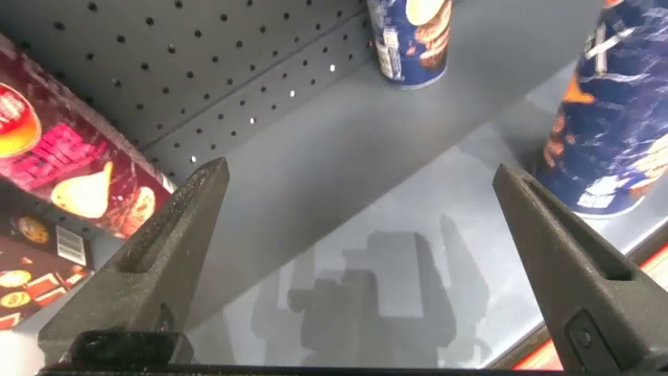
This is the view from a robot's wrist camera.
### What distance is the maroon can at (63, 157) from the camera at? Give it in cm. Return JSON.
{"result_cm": 21.4}

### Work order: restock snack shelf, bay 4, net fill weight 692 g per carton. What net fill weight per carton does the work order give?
692 g

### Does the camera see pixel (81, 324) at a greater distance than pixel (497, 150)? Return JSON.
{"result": false}

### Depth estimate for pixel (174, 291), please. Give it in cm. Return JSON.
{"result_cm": 8.6}

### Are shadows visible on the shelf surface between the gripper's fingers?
Yes, dark shadows fall on the shelf there.

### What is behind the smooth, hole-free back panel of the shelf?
The back panel isn't hole-free; it is perforated with rows of small holes.

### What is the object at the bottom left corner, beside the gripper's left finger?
It is a dark brown package with pictures of round and rectangular sweets or biscuits and a barcode.

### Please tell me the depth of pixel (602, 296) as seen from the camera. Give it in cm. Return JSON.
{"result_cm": 7.7}

